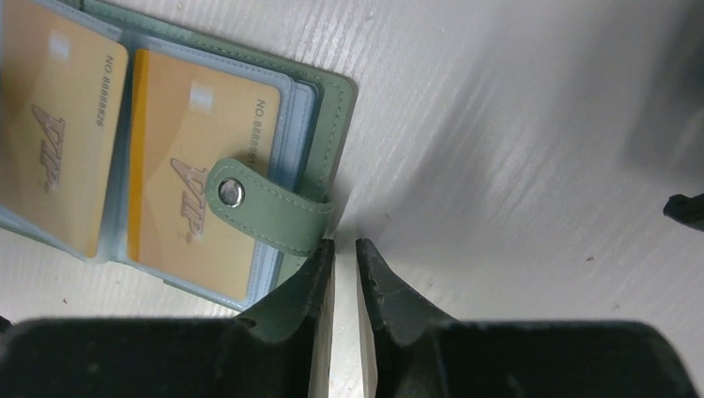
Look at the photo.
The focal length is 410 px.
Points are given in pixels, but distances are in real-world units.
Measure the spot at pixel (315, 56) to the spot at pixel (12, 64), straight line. 0.110 meters.
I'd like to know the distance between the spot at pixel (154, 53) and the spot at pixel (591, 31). 0.134 meters.
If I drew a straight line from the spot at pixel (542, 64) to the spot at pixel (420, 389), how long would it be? 0.109 meters.
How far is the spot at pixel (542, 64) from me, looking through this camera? 0.119 meters.
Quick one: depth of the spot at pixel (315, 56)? 0.132 meters.
